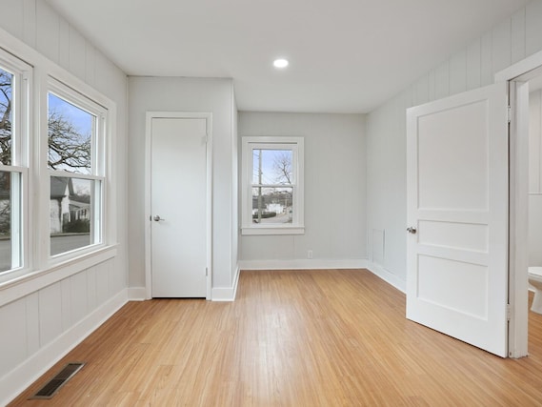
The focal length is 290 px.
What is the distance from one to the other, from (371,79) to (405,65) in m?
0.46

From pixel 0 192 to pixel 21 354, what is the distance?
1053 mm

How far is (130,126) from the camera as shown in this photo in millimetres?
3412

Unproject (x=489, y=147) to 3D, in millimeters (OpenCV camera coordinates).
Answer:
(1761, -454, 2352)

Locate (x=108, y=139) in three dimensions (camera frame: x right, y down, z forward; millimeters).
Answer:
(-1732, -678, 3028)

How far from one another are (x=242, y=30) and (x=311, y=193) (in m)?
3.04

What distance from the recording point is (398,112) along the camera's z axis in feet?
13.1

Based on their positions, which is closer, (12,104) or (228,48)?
(12,104)

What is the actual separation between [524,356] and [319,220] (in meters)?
3.10

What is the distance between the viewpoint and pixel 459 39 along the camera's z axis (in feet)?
8.46

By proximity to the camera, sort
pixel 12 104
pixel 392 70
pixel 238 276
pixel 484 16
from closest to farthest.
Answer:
pixel 12 104, pixel 484 16, pixel 392 70, pixel 238 276

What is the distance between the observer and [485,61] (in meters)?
2.49

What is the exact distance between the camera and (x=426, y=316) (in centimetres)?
283

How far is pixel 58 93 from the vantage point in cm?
227

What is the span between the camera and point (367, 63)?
10.1ft

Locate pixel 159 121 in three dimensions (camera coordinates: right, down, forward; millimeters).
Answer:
(-1330, -976, 3407)

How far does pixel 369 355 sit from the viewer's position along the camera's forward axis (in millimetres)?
2288

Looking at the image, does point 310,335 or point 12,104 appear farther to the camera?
point 310,335

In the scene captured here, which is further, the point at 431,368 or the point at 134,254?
the point at 134,254

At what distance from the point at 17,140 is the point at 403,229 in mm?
4058

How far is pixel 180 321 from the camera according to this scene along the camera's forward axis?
2.86 meters

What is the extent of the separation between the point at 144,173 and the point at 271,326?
225 centimetres

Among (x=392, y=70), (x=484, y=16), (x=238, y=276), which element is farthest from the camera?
(x=238, y=276)
